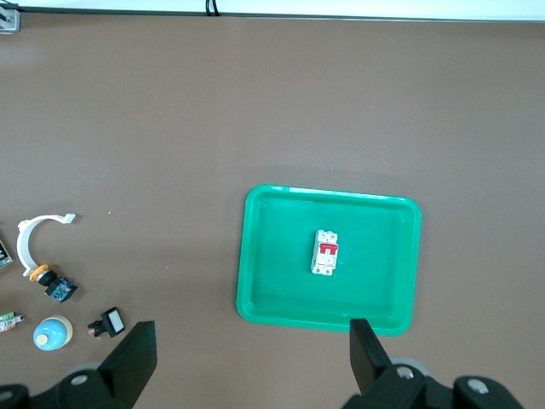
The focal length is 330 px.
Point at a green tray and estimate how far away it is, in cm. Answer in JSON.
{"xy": [371, 283], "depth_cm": 64.7}
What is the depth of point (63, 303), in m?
0.663
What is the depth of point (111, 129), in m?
0.657
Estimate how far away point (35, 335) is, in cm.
62.6
